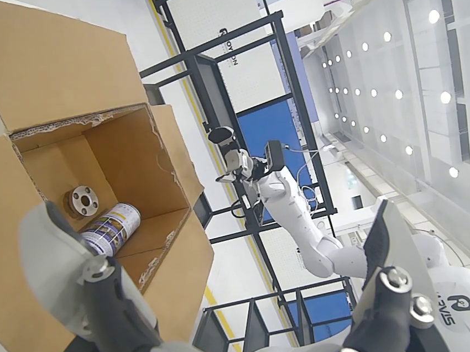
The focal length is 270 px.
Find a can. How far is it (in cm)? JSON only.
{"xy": [114, 226], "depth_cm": 46.0}
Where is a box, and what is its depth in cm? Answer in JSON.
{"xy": [65, 89], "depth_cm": 30.0}
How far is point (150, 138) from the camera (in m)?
0.521
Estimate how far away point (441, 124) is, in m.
4.659
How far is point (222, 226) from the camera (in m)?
2.850
